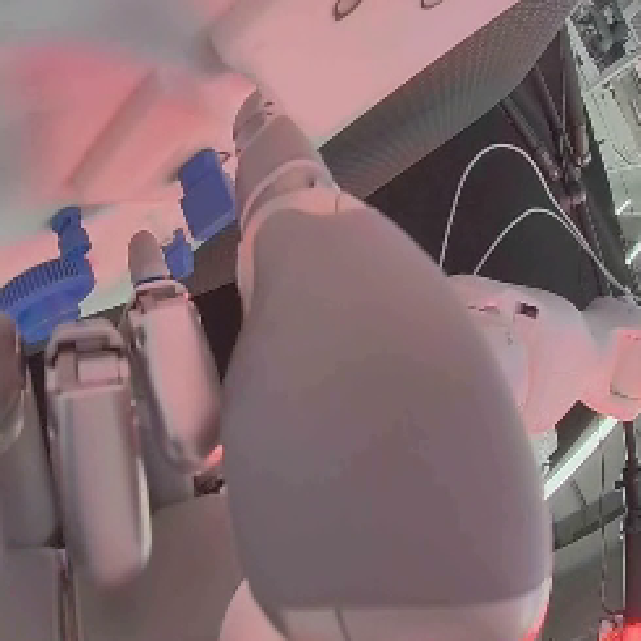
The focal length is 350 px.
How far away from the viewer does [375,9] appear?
0.109 metres

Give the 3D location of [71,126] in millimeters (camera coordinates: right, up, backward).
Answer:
(-74, 47, -81)

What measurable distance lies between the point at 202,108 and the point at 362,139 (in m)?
0.216

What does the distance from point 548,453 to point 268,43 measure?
1.439 m

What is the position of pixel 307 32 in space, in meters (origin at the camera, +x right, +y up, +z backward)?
(-0.002, 0.076, -0.101)

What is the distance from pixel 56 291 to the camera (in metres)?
0.147

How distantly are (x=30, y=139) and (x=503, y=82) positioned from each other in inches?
20.59

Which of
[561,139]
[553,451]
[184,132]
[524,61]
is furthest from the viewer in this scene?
[553,451]

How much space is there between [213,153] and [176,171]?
1.7 centimetres

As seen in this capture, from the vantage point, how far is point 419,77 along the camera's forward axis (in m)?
0.235

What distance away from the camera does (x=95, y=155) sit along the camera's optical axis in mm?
97

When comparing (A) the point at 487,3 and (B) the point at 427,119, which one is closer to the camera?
(A) the point at 487,3

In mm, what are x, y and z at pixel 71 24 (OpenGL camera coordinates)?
(-54, 54, -54)

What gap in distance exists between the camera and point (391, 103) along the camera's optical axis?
0.826 feet

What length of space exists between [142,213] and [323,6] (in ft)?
0.418

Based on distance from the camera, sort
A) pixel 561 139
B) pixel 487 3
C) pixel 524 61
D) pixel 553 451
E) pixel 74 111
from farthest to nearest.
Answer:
pixel 553 451 > pixel 561 139 > pixel 524 61 > pixel 487 3 > pixel 74 111

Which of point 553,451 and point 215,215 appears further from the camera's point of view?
point 553,451

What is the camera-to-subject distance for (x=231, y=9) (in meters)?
0.083

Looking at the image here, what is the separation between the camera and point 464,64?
10.37 inches

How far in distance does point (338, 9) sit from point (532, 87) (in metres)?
0.715

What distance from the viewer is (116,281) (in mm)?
236

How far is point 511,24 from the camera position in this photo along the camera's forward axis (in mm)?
230

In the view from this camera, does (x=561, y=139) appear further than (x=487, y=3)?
Yes
